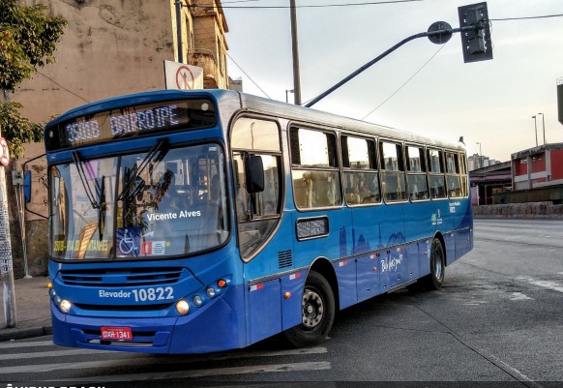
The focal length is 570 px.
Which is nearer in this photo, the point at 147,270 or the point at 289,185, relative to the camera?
the point at 147,270

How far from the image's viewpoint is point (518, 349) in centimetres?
662

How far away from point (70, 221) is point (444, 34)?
12.8m

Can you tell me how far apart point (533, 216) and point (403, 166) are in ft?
126

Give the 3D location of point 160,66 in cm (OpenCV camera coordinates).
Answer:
(-407, -428, 1903)

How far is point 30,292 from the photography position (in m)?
13.9

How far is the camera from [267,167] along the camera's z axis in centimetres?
644

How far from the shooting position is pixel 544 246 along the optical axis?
18871 millimetres

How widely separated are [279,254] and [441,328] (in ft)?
9.75

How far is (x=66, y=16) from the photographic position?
61.4ft

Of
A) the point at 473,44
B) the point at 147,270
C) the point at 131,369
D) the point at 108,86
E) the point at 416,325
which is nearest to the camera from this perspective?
the point at 147,270

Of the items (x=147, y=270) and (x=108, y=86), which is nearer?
(x=147, y=270)

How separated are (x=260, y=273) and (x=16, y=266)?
14080 millimetres

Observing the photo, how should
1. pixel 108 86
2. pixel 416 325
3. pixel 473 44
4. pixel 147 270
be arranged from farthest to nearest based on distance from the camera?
pixel 108 86 > pixel 473 44 > pixel 416 325 > pixel 147 270

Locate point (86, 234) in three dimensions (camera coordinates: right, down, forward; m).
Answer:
(-2.06, 0.43, 5.97)

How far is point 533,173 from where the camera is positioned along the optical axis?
2515 inches

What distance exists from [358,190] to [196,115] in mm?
3435

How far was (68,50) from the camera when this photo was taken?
1858cm

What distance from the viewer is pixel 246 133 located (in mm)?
6121

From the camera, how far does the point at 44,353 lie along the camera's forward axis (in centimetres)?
783

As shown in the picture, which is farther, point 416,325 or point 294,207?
point 416,325

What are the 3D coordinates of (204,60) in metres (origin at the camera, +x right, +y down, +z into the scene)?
(-3.04, -5.27, 22.43)

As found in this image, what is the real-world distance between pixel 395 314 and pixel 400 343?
195 centimetres
